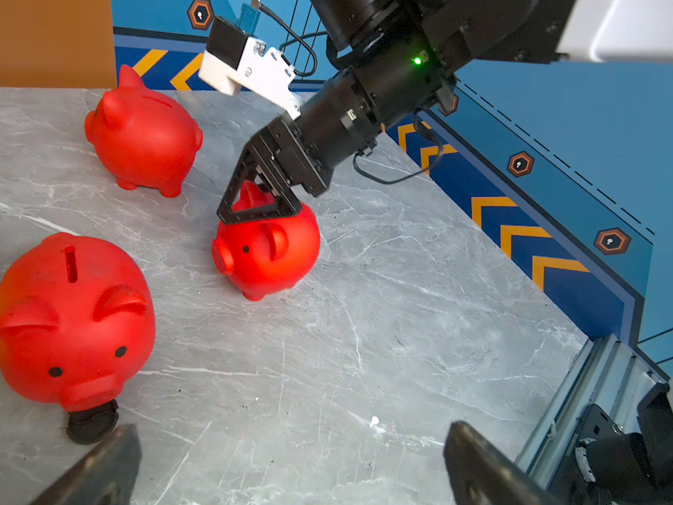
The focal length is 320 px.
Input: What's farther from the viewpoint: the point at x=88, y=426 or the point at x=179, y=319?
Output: the point at x=179, y=319
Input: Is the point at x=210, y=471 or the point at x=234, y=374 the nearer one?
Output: the point at x=210, y=471
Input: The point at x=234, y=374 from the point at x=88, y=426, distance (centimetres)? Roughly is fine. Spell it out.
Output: twelve centimetres
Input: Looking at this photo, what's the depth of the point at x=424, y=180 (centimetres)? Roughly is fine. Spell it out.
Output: seventy-two centimetres
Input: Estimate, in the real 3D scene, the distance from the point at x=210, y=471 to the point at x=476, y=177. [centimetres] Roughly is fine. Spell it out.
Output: seventy-two centimetres
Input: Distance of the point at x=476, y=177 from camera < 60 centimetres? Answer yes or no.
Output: no
